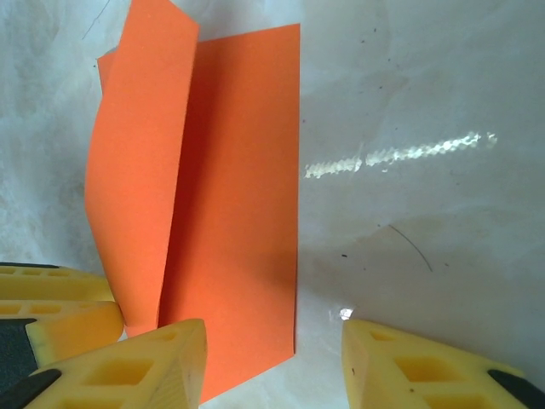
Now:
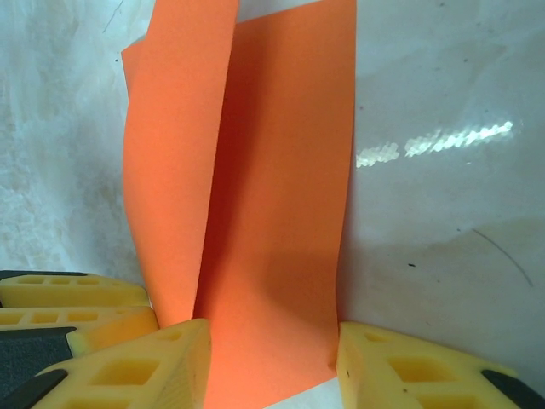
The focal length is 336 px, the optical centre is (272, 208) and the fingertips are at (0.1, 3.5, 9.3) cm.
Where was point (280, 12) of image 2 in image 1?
[238, 35]
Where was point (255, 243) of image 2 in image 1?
[216, 237]
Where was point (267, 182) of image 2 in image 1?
[227, 183]
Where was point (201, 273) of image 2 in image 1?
[167, 265]
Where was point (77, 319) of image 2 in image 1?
[39, 311]
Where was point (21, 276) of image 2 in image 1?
out of view
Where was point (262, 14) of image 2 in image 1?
[222, 36]
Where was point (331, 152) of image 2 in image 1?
[280, 158]
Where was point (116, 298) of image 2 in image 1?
[83, 291]
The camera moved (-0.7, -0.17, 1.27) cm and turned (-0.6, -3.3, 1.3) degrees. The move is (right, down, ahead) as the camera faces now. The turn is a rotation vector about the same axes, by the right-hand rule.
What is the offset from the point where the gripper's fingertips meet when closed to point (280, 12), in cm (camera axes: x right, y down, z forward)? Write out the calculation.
Match in image 1: (238, 35)
Lens distortion: small
Corrected for the turn = (238, 35) rotated by (0.6, 3.3, -1.3) degrees = (253, 32)
Shift in x = 253 - 280 = -27 px
Pixels from centre = 253 - 272 = -19 px
Depth = (focal length · move right - pixels from centre · move ahead) / shift = (336 · (-0.7) - (-19) · 1.27) / (-27) = (-235.2 - (-24.13)) / (-27) = -211.07 / (-27) = 7.8 cm
Right of the camera = (x - centre x) · depth / focal length = (280 - 272) · 7.8 / 336 = 0.2 cm
Down from the camera = (y - centre y) · depth / focal length = (12 - 208) · 7.8 / 336 = -4.5 cm
Offset = (right, down, depth) - fingertips = (0.2, -4.5, 7.8) - (0.1, 3.5, 9.3) = (0.1, -8.0, -1.5) cm
Between the fingers? no
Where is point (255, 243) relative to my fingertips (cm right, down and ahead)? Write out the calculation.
Match in image 1: (216, 237)
Lens distortion: small
Corrected for the turn = (216, 237) rotated by (0.6, 3.3, -1.3) degrees = (236, 234)
Shift in x = 236 - 255 = -19 px
Pixels from centre = 236 - 272 = -36 px
Depth = (focal length · move right - pixels from centre · move ahead) / shift = (336 · (-0.7) - (-36) · 1.27) / (-19) = (-235.2 - (-45.72)) / (-19) = -189.48 / (-19) = 10.0 cm
Right of the camera = (x - centre x) · depth / focal length = (255 - 272) · 10.0 / 336 = -0.5 cm
Down from the camera = (y - centre y) · depth / focal length = (243 - 208) · 10.0 / 336 = 1.0 cm
Offset = (right, down, depth) - fingertips = (-0.5, 1.0, 10.0) - (0.1, 3.5, 9.3) = (-0.6, -2.5, 0.7) cm
Between the fingers? no
